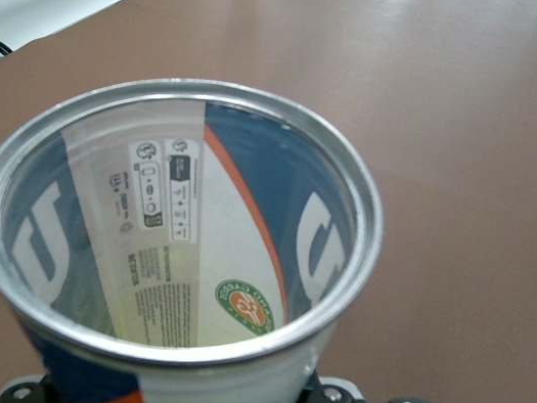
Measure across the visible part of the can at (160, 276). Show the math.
Real size ≈ 10.1 cm
Opposite edges: (37, 350), (360, 158)
Size in the image = √((360 - 37)² + (350 - 158)²) = 376 px
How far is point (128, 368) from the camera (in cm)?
7.8
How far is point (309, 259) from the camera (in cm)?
14.5
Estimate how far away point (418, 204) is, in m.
0.367
